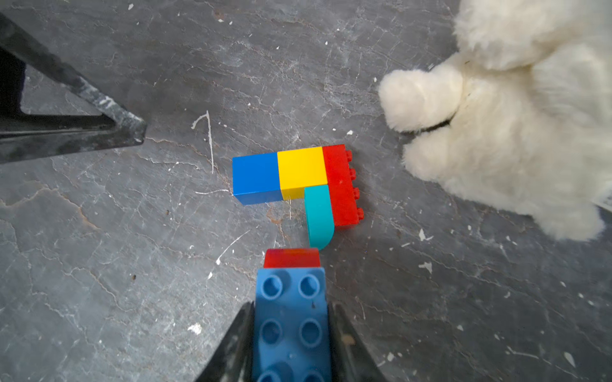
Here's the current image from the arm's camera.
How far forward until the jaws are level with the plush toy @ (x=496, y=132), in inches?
roughly 3 inches
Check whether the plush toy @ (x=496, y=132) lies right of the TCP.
yep
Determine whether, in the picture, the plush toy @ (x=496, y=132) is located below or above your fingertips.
above
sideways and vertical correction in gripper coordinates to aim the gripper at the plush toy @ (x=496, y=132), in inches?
right: 5 inches / up: 2 inches
